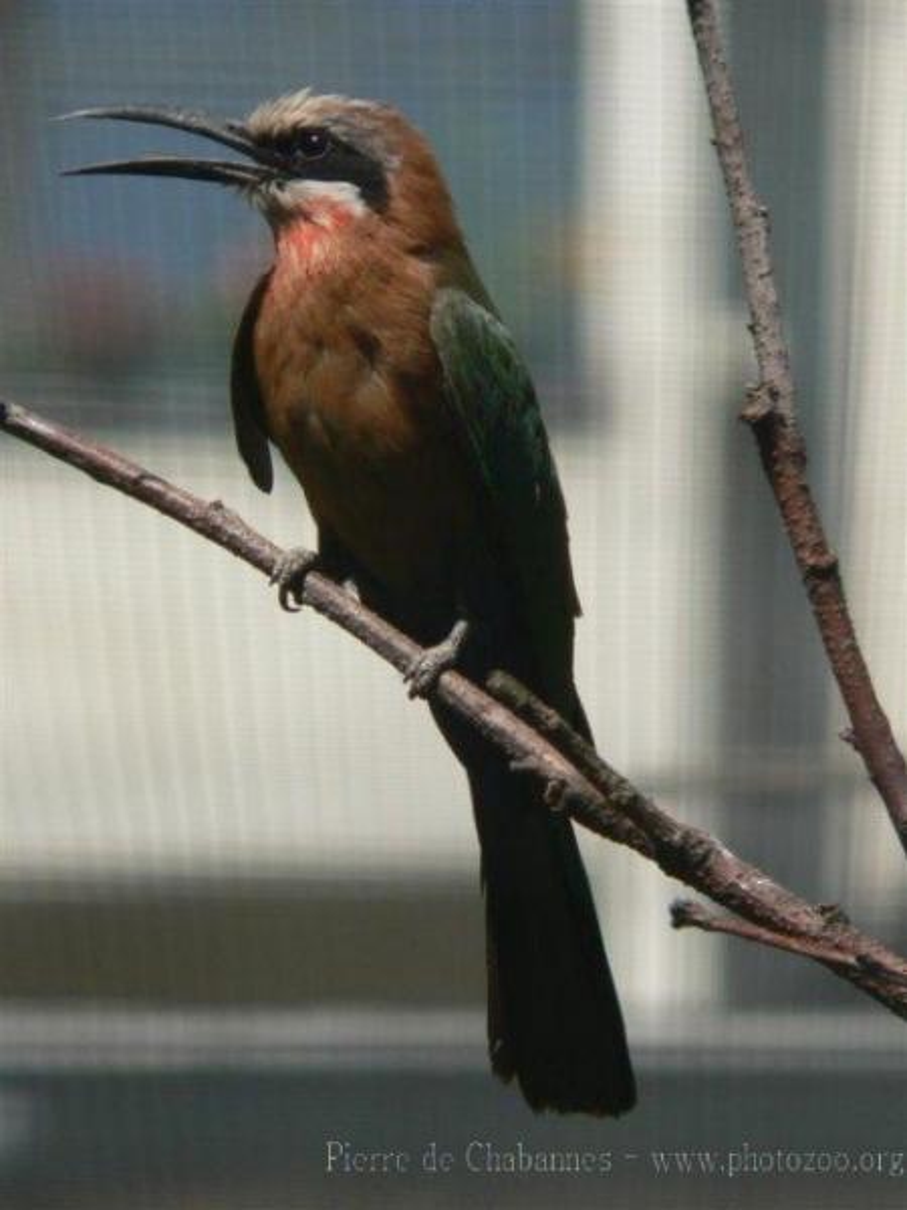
- the bird @ (420, 509) size along longest axis: 215 mm
- the bird @ (420, 509) measured width: 58 mm
- the bird @ (420, 509) range from camera: 671 mm
